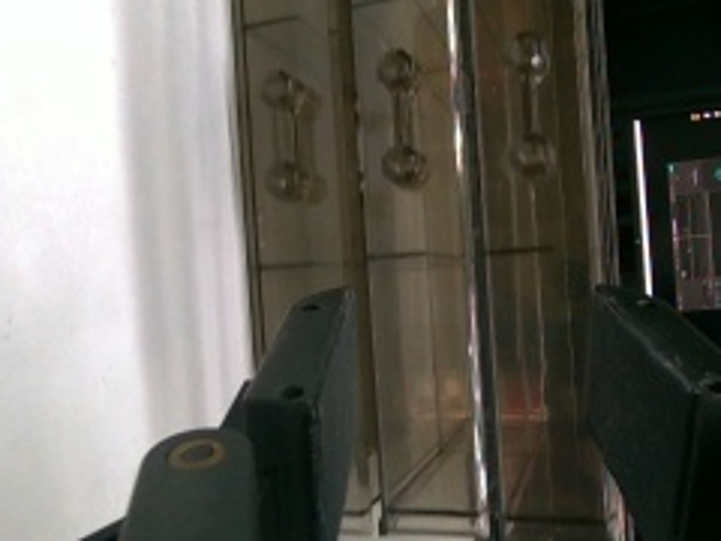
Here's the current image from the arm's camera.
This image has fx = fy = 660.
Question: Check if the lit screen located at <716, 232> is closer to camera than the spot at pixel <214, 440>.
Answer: No.

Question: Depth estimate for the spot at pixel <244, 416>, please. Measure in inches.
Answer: 2.9in.

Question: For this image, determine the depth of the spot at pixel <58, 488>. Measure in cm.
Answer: 12.9cm.

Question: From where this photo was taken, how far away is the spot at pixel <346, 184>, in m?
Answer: 0.185m.

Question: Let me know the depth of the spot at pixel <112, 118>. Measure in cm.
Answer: 15.1cm.

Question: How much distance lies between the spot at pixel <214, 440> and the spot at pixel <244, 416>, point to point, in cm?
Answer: 0.5cm.

